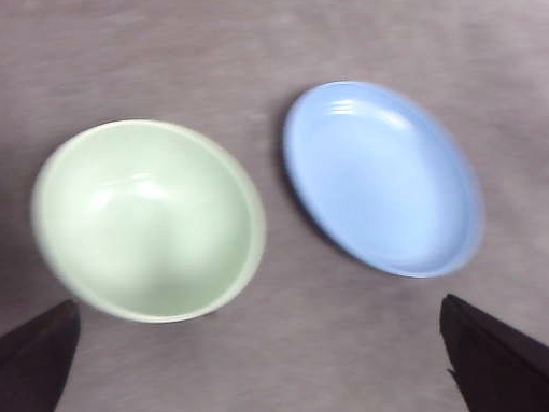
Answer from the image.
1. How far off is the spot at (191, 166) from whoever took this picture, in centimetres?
35 centimetres.
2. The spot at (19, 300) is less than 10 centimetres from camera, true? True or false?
False.
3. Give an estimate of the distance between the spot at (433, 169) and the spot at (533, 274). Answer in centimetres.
15 centimetres.
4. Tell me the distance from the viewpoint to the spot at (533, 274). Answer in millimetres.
507 millimetres.
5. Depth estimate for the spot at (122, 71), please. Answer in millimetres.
402 millimetres.
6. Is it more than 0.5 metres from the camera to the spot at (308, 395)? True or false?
False.
